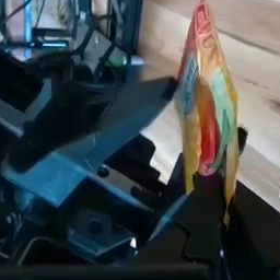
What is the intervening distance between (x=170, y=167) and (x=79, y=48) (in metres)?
0.235

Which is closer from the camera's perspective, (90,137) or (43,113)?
(90,137)

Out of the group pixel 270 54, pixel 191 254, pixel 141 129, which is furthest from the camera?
pixel 270 54

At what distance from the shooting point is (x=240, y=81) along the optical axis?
1.083 feet

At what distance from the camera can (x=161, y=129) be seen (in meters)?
0.488

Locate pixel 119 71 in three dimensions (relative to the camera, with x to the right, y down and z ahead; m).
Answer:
(-0.028, -0.099, 0.520)

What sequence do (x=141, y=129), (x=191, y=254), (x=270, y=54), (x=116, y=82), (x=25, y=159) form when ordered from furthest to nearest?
(x=116, y=82) → (x=270, y=54) → (x=25, y=159) → (x=141, y=129) → (x=191, y=254)

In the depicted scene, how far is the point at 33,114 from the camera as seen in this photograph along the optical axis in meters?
0.185

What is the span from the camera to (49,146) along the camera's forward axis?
16.1 cm

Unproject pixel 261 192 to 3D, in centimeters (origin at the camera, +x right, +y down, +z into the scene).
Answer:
(11.5, 5.0, 32.4)

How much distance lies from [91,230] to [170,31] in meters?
0.312

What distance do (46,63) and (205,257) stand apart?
459 mm

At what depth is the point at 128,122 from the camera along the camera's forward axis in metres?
0.128

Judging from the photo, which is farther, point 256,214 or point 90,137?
point 90,137

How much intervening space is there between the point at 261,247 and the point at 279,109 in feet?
0.819

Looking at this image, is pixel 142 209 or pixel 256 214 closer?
pixel 256 214

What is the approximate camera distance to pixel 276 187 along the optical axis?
1.006 feet

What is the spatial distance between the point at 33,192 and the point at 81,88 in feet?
0.181

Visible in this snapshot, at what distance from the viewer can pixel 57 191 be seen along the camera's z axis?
6.20 inches

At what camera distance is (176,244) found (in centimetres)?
6.5

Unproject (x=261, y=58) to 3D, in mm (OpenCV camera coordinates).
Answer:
(107, -73, 302)

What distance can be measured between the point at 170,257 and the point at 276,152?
0.874 ft

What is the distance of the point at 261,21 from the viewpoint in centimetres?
29.4
